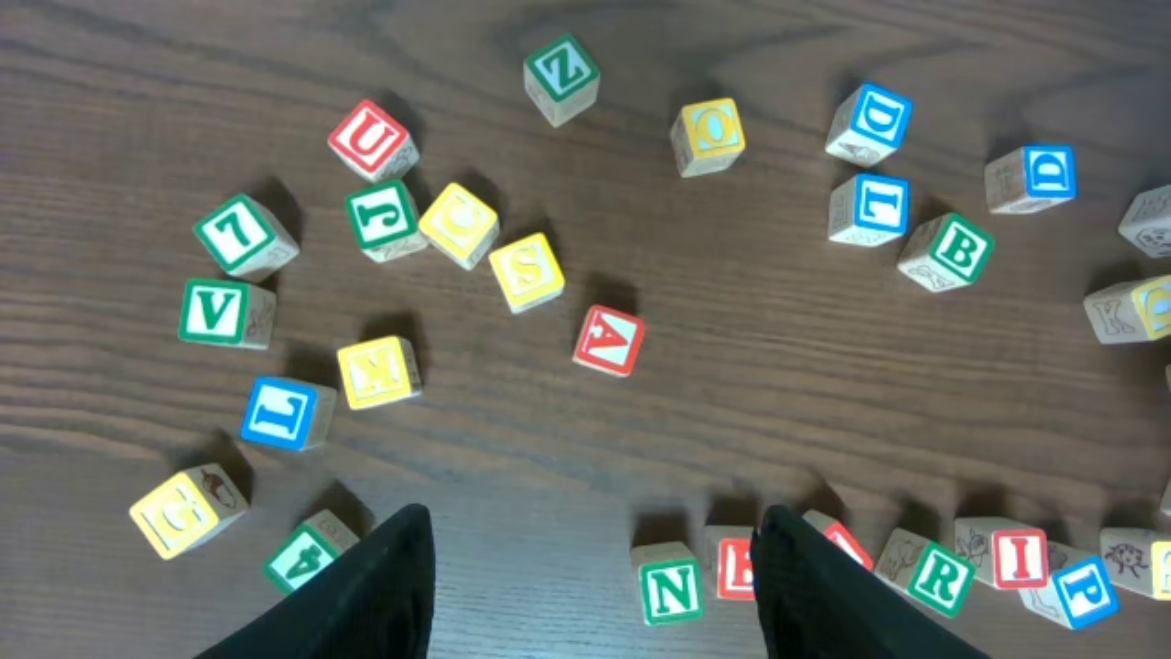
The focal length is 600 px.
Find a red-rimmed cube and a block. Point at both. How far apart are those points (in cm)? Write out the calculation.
Red-rimmed cube: at (608, 348), depth ≈ 29.8 cm
Block: at (193, 506), depth ≈ 27.4 cm
Gap in the image plane ≈ 20.7 cm
Depth gap = 29.8 - 27.4 = 2.4 cm
Distance = sqrt(gap in the image plane^2 + depth gap^2) = sqrt(20.7^2 + 2.4^2) = 20.8 cm
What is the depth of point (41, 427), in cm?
29.9
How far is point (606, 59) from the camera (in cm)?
34.4
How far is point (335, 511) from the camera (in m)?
0.308
